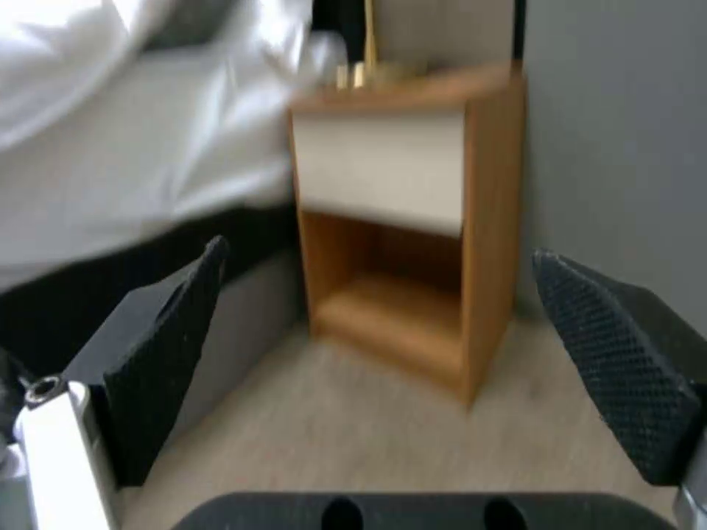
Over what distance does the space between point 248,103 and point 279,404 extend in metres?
0.426

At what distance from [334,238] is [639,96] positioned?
607 millimetres

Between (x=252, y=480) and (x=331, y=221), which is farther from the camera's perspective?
(x=331, y=221)

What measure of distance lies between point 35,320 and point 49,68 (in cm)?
25.5

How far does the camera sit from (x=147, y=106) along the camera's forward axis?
0.551 metres

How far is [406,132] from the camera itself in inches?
22.27

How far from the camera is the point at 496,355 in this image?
694mm

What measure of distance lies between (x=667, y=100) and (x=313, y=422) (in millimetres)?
696

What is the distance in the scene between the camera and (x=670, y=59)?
54.6 centimetres

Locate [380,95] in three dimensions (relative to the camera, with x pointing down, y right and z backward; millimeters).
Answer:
(-211, 45, -587)

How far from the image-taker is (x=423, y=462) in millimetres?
527

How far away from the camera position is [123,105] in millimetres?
525

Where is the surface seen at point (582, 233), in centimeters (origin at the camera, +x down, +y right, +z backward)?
(-4.8, 44.6, -69.0)

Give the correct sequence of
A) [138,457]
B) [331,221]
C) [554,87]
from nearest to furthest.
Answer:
[138,457]
[554,87]
[331,221]

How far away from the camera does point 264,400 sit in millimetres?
671

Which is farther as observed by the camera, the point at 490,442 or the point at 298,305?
the point at 298,305

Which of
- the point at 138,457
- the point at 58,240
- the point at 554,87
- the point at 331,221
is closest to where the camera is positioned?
the point at 138,457

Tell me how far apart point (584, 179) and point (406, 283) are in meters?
0.405

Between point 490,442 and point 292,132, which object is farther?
point 292,132

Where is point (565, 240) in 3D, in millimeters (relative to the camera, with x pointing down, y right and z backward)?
(-40, 427, -715)

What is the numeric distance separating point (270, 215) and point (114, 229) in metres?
0.304

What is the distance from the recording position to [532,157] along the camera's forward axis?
28.20 inches

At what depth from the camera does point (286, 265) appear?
2.725ft
